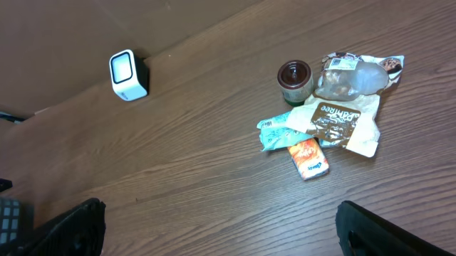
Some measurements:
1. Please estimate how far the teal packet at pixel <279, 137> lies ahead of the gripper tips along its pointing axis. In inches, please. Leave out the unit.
13.1
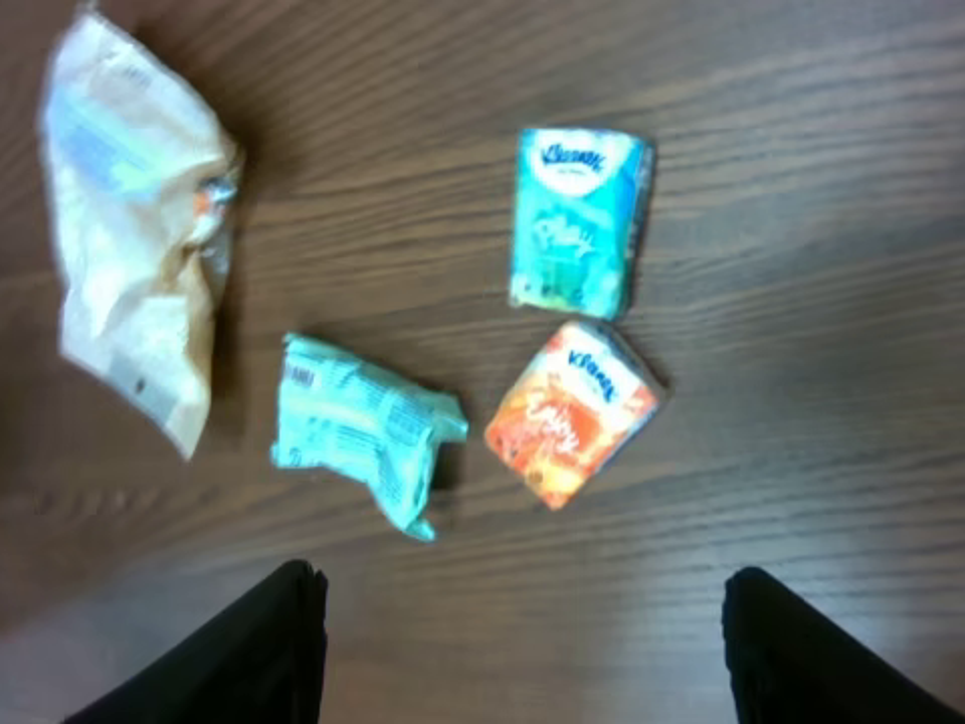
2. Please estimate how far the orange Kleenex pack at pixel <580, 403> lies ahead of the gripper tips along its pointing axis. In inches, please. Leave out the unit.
7.1
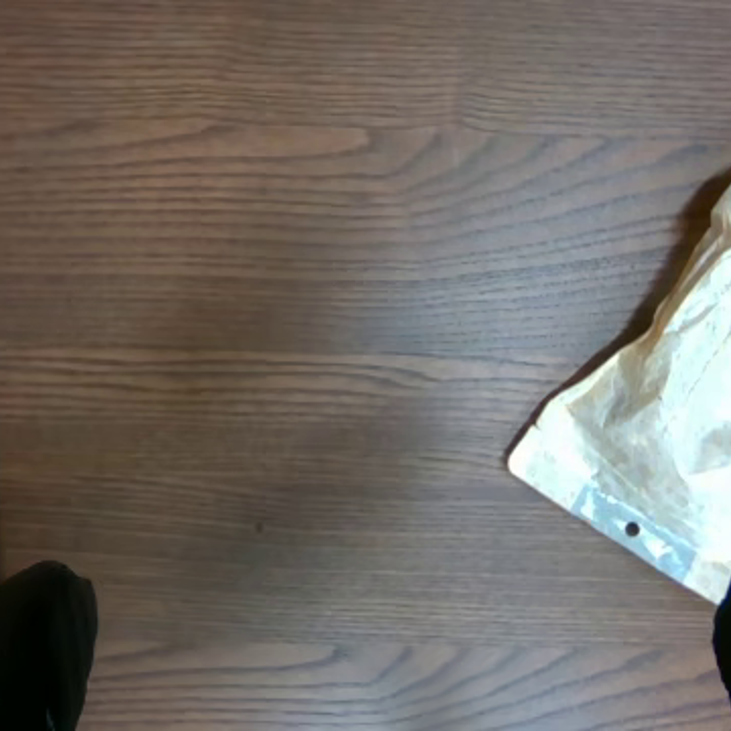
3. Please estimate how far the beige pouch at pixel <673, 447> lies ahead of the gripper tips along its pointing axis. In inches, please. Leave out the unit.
8.2
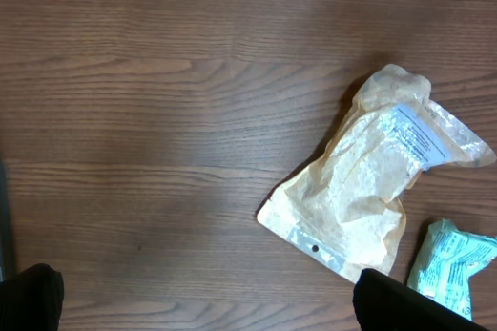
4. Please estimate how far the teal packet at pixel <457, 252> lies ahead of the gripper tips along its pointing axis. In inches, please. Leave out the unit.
7.7
